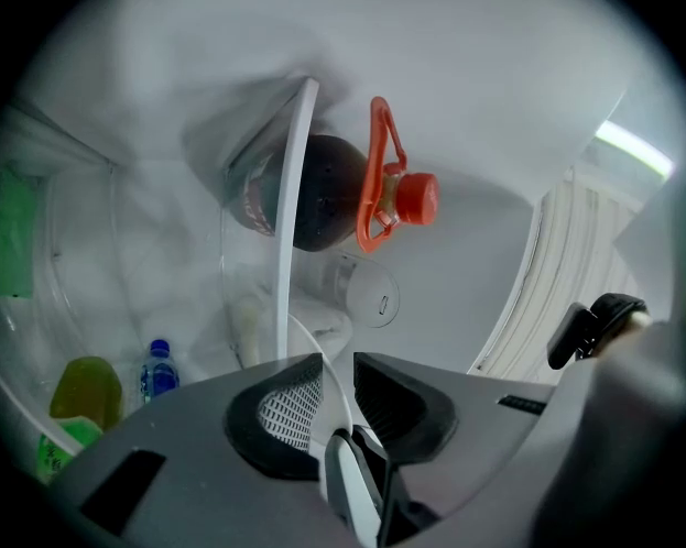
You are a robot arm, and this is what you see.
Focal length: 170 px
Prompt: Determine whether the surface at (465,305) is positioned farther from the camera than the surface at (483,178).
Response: Yes

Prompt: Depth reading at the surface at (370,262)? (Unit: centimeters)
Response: 29.6

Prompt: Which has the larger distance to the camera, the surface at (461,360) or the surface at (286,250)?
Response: surface at (461,360)

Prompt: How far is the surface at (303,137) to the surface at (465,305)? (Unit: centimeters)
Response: 26.1

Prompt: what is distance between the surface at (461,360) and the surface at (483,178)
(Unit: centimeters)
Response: 25.0

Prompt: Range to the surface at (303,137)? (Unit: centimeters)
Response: 7.0

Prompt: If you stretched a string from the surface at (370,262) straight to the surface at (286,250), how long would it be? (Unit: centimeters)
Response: 22.3

